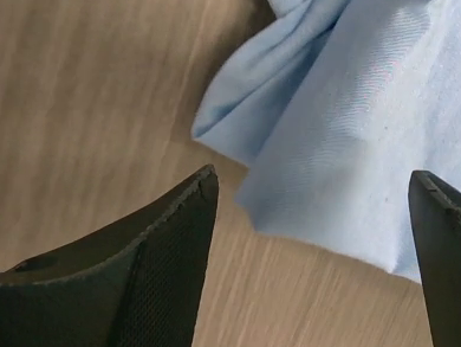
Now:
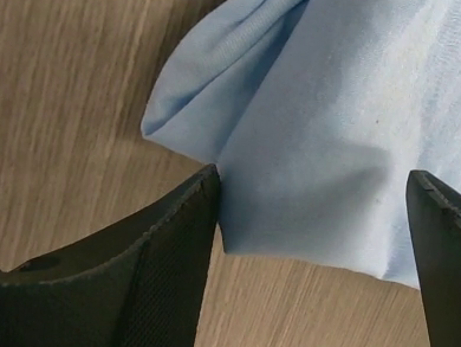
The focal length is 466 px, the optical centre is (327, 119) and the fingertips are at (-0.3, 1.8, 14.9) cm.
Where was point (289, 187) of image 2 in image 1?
[310, 181]
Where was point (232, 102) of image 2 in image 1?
[267, 112]
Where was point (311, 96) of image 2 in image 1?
[331, 104]
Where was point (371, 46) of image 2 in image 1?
[381, 65]
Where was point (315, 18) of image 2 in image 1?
[336, 43]
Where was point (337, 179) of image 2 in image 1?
[351, 176]
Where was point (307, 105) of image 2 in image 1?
[328, 111]
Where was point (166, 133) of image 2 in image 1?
[211, 136]
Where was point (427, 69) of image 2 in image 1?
[428, 86]
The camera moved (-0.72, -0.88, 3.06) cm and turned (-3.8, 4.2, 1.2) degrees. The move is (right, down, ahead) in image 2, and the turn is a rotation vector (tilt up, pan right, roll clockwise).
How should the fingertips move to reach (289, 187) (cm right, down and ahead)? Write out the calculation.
Same point in image 1: (310, 181)
Lens distortion: small
Without the rotation = (310, 181) rotated by (3.8, -4.2, -1.2) degrees = (277, 151)
Shift in y = 151 − 187 = -36 px
Pixels from centre = 151 − 119 = 32 px
Depth = (focal length × move down − pixels from centre × move ahead) ÷ shift = (466 × (-0.88) − 32 × 3.06) ÷ (-36) = (-410.08 − 97.92) ÷ (-36) = -508 ÷ (-36) = 14.1 cm
Right of the camera = (x − centre x) × depth ÷ focal length = (289 − 327) × 14.1 ÷ 466 = -1.1 cm
Down from the camera = (y − centre y) × depth ÷ focal length = (187 − 119) × 14.1 ÷ 466 = 2.1 cm
From the fingertips = (right, down, depth) − fingertips = (-1.1, 2.1, 14.1) − (-0.3, 1.8, 14.9) = (-0.8, 0.3, -0.8) cm
Is that point where the fingertips would close? yes
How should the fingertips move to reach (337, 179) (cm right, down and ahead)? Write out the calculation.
Same point in image 1: (351, 176)
Lens distortion: small
Without the rotation = (351, 176) rotated by (3.8, -4.2, -1.2) degrees = (318, 145)
Shift in y = 145 − 179 = -34 px
Pixels from centre = 145 − 119 = 26 px
Depth = (focal length × move down − pixels from centre × move ahead) ÷ shift = (466 × (-0.88) − 26 × 3.06) ÷ (-34) = (-410.08 − 79.56) ÷ (-34) = -489.64 ÷ (-34) = 14.4 cm
Right of the camera = (x − centre x) × depth ÷ focal length = (337 − 327) × 14.4 ÷ 466 = 0.3 cm
Down from the camera = (y − centre y) × depth ÷ focal length = (179 − 119) × 14.4 ÷ 466 = 1.9 cm
From the fingertips = (right, down, depth) − fingertips = (0.3, 1.9, 14.4) − (-0.3, 1.8, 14.9) = (0.6, 0.1, -0.5) cm
Is that point where the fingertips would close? yes
